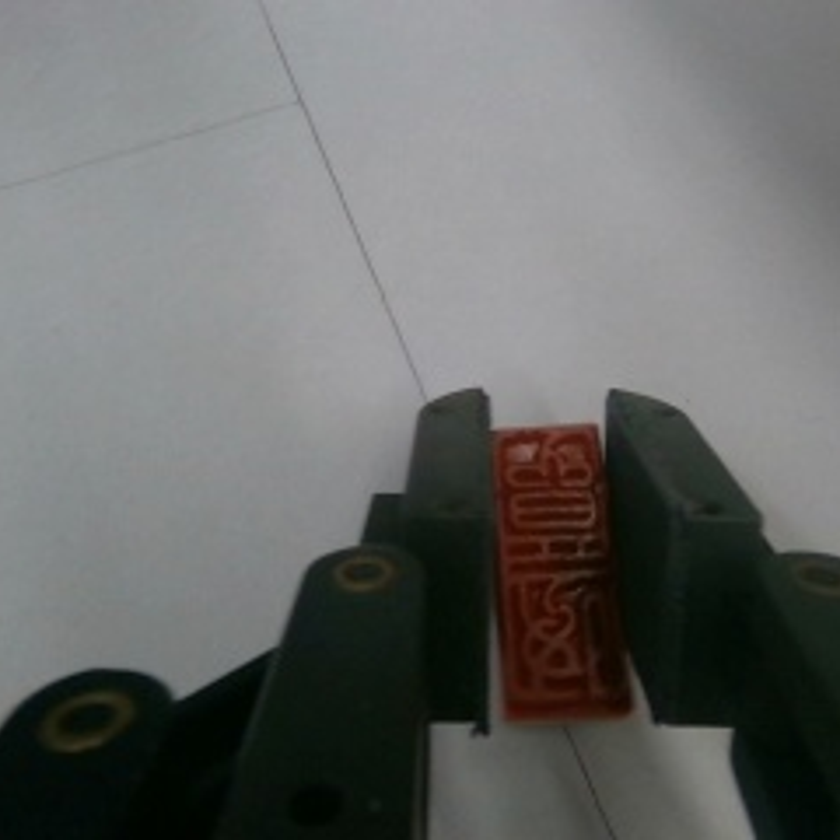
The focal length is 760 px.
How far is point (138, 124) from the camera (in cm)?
15.0
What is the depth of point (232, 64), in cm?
15.6
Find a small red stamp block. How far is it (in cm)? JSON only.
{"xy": [565, 666], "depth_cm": 8.6}
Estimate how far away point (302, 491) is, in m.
0.119
